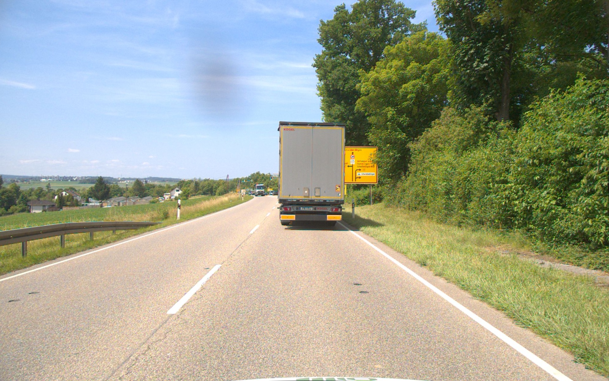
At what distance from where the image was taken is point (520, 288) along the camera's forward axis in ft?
24.9

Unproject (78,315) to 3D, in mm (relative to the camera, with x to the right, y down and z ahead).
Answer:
(-2899, 1534, 6423)

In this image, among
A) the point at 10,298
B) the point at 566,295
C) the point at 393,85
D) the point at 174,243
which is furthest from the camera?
the point at 393,85

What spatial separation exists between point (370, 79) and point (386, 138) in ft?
14.7

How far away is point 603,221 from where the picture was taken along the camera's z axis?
10.7m

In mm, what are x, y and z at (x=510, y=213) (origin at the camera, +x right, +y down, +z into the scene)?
(5702, 693, 14496)

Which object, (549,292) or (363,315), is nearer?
(363,315)

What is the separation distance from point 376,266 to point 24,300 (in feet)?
20.8

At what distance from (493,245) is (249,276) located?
312 inches

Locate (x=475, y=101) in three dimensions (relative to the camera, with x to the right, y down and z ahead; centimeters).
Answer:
(707, -350, 2184)

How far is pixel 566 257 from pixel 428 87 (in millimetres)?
23830

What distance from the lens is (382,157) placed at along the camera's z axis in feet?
118

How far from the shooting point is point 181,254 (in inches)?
495

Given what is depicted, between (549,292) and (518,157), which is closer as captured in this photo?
(549,292)

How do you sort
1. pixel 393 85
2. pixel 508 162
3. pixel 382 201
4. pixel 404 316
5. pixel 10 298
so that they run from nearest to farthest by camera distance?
1. pixel 404 316
2. pixel 10 298
3. pixel 508 162
4. pixel 393 85
5. pixel 382 201

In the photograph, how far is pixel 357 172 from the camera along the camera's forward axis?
44.0m

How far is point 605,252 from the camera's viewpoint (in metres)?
10.4

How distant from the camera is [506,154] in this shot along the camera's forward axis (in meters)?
14.9

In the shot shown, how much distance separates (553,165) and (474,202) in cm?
541

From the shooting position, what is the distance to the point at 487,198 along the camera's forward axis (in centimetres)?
1662

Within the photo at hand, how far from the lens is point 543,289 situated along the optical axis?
25.1 ft

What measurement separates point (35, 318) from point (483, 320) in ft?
18.1

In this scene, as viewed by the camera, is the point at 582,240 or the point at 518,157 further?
the point at 518,157
